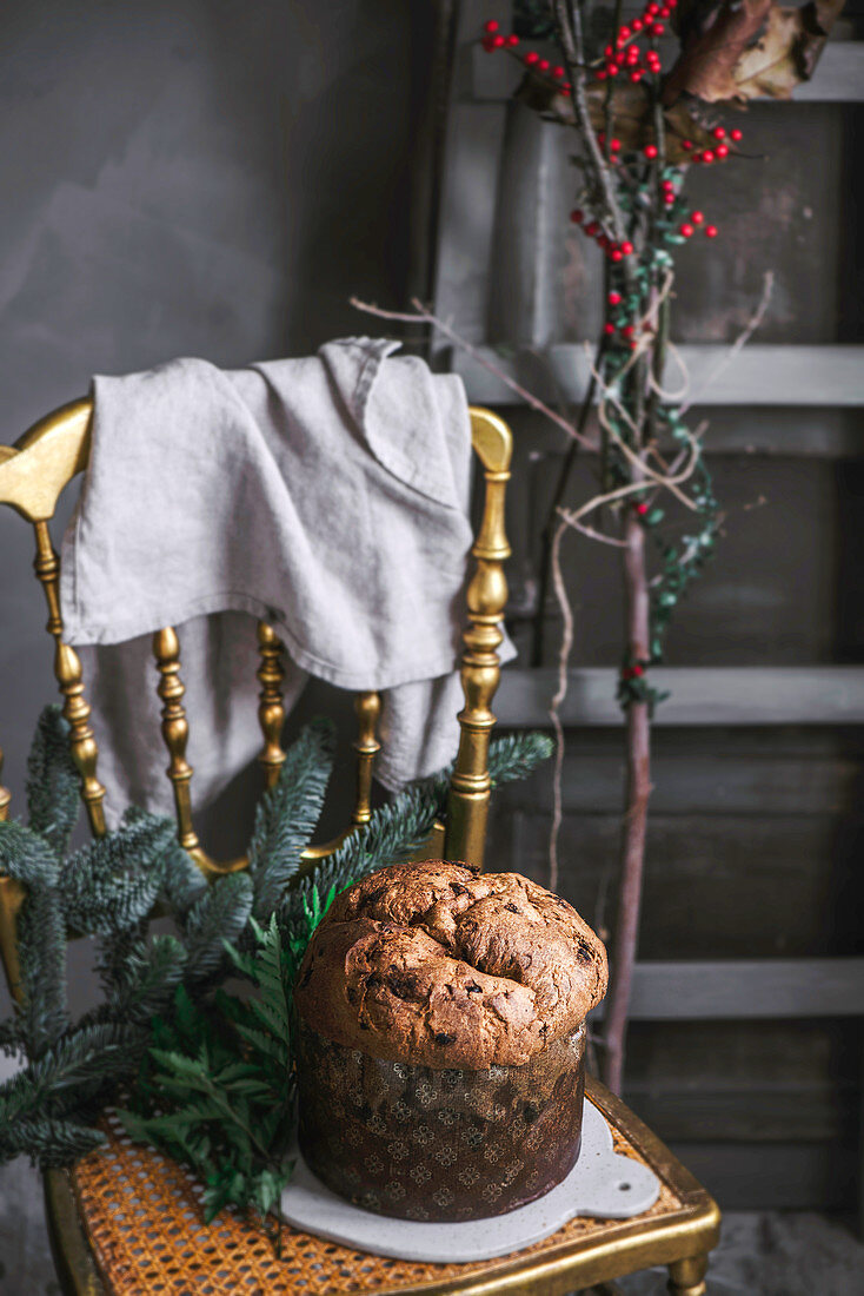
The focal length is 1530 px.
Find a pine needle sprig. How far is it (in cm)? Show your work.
Position in the image: (291, 814)
Edge pixels: (257, 916), (324, 721)
Size in the image = sqrt((324 - 257)**2 + (916 - 721)**2) = 206 px
True size ~ 15.1 cm
Depth = focal length * true size / size in the image = 1530 * 15.1 / 206 = 112.2 cm
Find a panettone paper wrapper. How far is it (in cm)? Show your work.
Position in the image: (438, 1129)
Edge pixels: (300, 1126), (580, 1131)
Size in the image = sqrt((580 - 300)**2 + (1131 - 1126)**2) = 280 px
True size ~ 16.8 cm
Depth = focal length * true size / size in the image = 1530 * 16.8 / 280 = 91.8 cm
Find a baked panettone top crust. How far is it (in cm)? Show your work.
Position in the image: (450, 969)
Edge pixels: (299, 971), (605, 966)
Size in the image = sqrt((605 - 299)**2 + (971 - 966)**2) = 306 px
True size ~ 18.5 cm
Depth = focal length * true size / size in the image = 1530 * 18.5 / 306 = 92.5 cm
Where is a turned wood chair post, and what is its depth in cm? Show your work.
Position in the image: (479, 649)
Edge pixels: (467, 864), (494, 416)
Size in the image = sqrt((494 - 467)**2 + (864 - 416)**2) = 449 px
True size ~ 34.0 cm
Depth = focal length * true size / size in the image = 1530 * 34.0 / 449 = 115.9 cm
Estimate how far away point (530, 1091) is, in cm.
91.5
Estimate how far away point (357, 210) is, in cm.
145.2
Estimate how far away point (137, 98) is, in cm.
140.3
